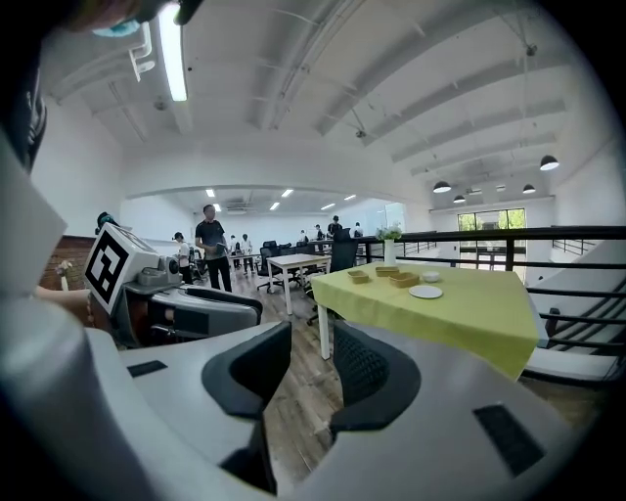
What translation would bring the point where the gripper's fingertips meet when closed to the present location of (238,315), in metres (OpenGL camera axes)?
(-0.061, -0.011, -0.017)

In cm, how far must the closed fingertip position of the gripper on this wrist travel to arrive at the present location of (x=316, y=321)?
194.0

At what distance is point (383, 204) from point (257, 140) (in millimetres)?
5050

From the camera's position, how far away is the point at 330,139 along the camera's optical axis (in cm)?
328.3

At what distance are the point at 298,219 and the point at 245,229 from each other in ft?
7.018

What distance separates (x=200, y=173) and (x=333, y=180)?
2.816 meters

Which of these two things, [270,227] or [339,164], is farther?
[270,227]

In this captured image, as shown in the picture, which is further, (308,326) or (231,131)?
(231,131)

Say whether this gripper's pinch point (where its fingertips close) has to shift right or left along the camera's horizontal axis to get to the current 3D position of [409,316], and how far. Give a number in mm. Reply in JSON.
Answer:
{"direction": "right", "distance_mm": 380}

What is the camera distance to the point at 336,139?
3.316m

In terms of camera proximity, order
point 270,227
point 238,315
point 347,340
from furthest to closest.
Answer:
point 270,227 > point 238,315 > point 347,340

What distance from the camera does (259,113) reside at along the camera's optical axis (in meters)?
2.114

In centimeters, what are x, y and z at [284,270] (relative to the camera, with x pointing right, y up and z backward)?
(-36.9, -32.3, -198.6)

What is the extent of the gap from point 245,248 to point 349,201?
4.264 meters

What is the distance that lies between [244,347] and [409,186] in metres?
6.683

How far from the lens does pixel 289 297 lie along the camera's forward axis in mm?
2061

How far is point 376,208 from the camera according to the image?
5.599m

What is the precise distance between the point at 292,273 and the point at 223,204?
3.815 metres

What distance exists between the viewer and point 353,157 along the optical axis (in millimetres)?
3702

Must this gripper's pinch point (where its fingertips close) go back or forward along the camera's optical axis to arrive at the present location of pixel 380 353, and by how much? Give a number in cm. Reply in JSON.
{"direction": "back", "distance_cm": 4.8}

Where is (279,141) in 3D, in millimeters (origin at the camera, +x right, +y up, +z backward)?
(-676, 2249, -2714)

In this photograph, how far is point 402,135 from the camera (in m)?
3.144

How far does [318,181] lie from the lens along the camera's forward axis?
125.47 inches

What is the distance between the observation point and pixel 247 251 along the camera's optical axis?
460.4 centimetres

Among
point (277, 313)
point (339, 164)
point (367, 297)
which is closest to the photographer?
point (367, 297)

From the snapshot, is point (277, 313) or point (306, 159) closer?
point (277, 313)

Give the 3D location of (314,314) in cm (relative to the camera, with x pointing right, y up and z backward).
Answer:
(4.9, -96.8, -200.1)
